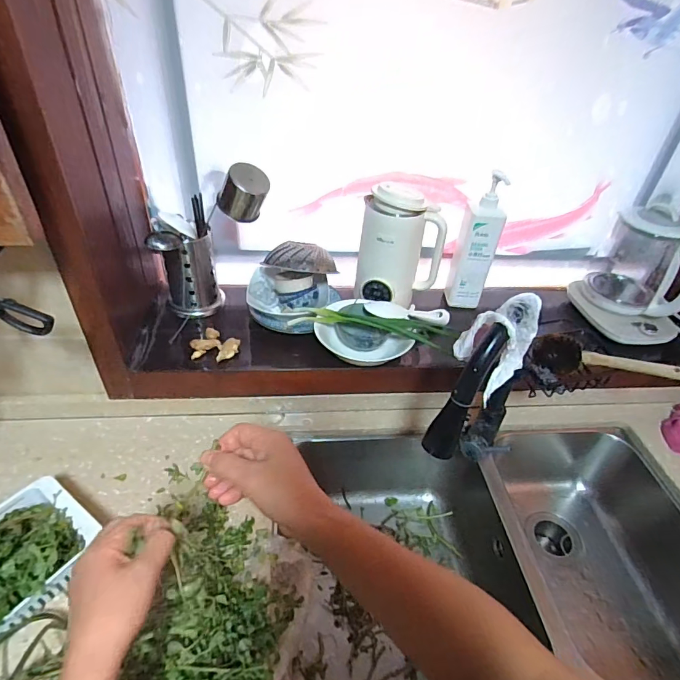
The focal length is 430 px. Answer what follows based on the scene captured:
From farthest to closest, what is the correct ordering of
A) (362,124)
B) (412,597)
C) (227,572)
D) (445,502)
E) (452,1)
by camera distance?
1. (445,502)
2. (362,124)
3. (452,1)
4. (227,572)
5. (412,597)

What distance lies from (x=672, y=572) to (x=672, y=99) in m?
0.843

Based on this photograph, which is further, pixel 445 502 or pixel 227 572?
pixel 445 502

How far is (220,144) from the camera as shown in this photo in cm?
79.1

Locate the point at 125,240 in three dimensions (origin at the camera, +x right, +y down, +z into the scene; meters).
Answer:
(-0.373, -0.172, 0.749)

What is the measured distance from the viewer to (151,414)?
0.823m

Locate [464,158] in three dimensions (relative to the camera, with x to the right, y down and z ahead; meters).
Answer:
(0.244, -0.357, 0.847)

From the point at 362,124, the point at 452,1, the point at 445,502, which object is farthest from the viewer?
the point at 445,502

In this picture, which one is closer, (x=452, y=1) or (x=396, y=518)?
(x=452, y=1)

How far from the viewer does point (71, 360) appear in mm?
744

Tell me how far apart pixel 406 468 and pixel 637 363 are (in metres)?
0.478

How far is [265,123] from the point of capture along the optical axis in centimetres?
77.2

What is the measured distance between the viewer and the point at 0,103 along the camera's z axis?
0.489 m

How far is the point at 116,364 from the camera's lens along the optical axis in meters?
0.732

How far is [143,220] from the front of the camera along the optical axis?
820mm

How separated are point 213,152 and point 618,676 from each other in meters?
1.116

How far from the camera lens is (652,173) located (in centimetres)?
86.7

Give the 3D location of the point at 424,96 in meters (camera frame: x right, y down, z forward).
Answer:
(0.151, -0.436, 0.774)

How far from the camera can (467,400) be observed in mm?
550

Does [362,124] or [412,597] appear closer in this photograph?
[412,597]

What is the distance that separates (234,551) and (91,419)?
0.390m

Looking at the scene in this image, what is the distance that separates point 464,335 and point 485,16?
525mm

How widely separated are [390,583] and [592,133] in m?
0.866
